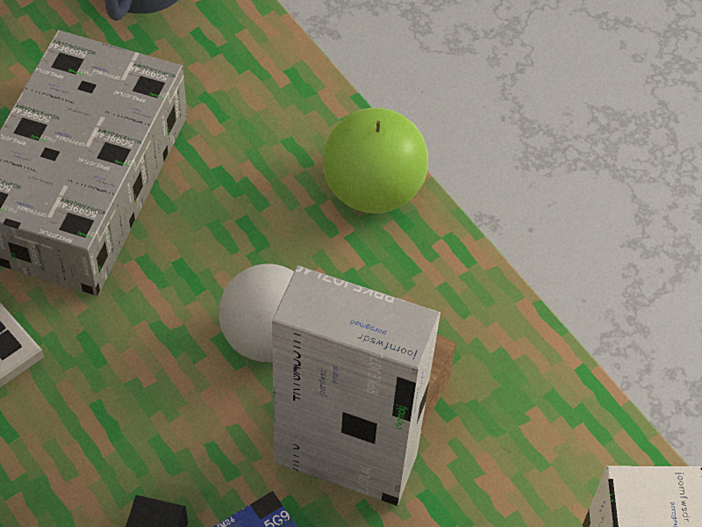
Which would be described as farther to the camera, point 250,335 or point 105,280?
point 105,280

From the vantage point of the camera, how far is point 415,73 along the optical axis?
2199mm

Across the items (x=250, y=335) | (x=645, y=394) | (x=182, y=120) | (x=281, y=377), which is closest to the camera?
(x=281, y=377)

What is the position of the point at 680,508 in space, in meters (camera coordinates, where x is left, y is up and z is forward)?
(-0.180, -0.134, 0.838)

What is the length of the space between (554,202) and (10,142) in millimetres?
1136

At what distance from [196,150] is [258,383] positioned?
0.667ft

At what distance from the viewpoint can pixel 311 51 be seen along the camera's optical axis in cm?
120.8

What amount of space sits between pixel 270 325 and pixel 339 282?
0.146 metres

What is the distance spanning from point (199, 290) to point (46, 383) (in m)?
0.126

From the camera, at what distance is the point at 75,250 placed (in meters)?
1.035

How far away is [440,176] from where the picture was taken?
2.103 metres

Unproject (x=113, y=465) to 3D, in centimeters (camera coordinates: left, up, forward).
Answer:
(15.7, -13.4, 101.3)

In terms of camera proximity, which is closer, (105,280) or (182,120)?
(105,280)

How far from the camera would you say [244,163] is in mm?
1148

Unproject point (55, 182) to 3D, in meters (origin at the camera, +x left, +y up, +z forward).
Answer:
(0.204, 0.056, 1.058)

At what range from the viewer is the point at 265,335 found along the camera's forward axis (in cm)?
101.0

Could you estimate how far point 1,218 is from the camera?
1.040 m

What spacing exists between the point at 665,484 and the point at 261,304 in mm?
299

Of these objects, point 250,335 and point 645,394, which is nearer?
point 250,335

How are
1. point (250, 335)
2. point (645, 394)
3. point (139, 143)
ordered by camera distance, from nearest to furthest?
point (250, 335), point (139, 143), point (645, 394)

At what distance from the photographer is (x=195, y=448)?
1.021 m

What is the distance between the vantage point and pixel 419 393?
89.9 centimetres

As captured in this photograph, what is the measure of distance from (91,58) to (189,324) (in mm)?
212
